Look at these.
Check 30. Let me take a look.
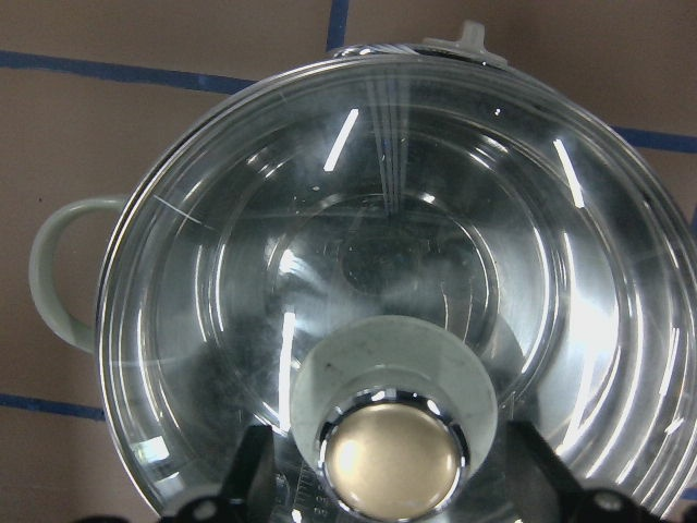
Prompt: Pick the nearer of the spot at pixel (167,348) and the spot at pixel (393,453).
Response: The spot at pixel (393,453).

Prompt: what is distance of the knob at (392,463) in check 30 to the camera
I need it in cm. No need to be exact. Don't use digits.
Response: Fourteen centimetres.

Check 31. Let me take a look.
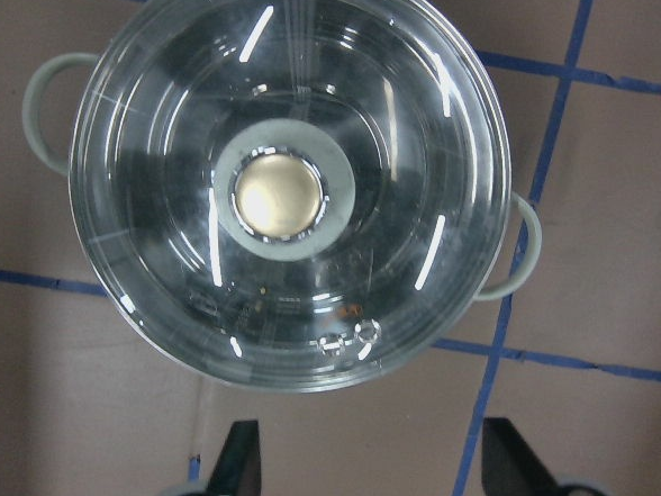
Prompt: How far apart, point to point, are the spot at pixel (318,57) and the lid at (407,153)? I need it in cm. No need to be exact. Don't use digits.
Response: Eight centimetres.

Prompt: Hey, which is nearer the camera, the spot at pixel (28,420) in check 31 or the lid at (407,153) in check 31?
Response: The lid at (407,153) in check 31.

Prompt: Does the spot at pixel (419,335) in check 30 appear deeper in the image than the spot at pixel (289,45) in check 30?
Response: No.

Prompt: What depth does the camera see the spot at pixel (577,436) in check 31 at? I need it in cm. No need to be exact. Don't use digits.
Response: Forty-six centimetres.

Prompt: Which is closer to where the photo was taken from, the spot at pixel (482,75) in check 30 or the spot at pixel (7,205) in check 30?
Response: The spot at pixel (482,75) in check 30.

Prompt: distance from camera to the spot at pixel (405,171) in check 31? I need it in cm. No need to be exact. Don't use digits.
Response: Thirty-one centimetres.

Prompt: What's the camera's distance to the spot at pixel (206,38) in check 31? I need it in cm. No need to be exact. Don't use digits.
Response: Twenty-nine centimetres.

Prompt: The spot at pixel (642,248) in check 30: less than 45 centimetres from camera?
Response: Yes.

